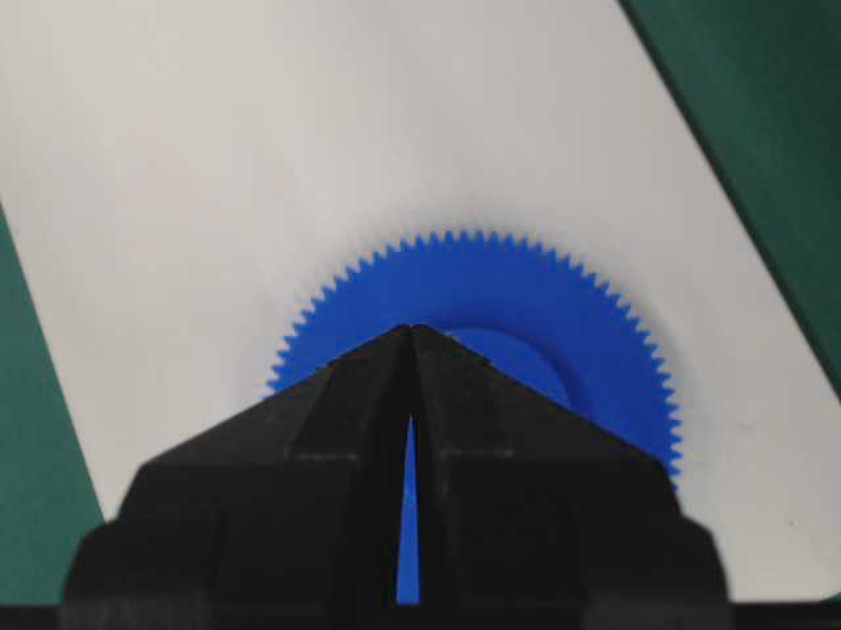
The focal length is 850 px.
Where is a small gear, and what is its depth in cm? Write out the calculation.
Location: (552, 309)
Edge pixels: (320, 297), (660, 369)
Size in pixels = sqrt((660 - 320)^2 + (369 - 297)^2) = 348 px
Actual size: about 11.0 cm
Depth = focal length * actual size / size in pixels = 850 * 11.0 / 348 = 26.9 cm
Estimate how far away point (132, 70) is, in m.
0.313
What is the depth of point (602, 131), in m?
0.303
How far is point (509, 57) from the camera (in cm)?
31.1
